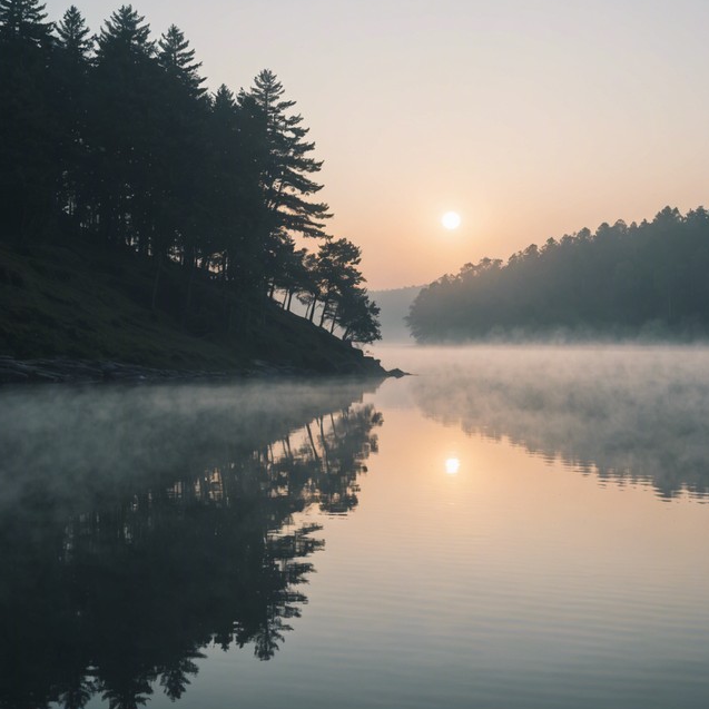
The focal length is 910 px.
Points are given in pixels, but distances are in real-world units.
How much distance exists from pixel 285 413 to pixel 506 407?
57.2 feet

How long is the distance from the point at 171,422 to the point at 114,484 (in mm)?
18157

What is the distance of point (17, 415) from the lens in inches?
1740

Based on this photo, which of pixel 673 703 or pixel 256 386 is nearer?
pixel 673 703

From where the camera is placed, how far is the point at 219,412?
5174cm

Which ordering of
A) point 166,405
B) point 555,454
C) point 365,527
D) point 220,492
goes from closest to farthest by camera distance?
point 365,527, point 220,492, point 555,454, point 166,405

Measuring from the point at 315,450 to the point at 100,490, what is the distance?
13.8 meters

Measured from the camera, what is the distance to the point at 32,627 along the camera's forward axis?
542 inches

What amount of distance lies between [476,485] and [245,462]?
29.8 ft

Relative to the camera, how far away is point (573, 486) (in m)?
28.5

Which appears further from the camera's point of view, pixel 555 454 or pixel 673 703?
pixel 555 454

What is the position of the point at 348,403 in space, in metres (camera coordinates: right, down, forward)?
(-0.41, 3.62, 66.71)

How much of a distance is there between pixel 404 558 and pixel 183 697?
331 inches

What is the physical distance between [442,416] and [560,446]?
17.6 metres

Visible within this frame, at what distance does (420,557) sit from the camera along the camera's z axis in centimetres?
1909

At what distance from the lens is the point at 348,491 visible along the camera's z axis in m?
27.9

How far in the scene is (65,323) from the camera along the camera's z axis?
74.5 metres

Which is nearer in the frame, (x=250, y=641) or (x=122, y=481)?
(x=250, y=641)

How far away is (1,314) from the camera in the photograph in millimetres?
69564

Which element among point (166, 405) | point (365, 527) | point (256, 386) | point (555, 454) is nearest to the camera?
point (365, 527)

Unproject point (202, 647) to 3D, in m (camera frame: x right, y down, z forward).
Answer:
(-2.21, 4.25, 13.09)

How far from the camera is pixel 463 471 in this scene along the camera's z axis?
32.4m

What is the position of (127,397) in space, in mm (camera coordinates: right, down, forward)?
(-14419, 2773, 57699)
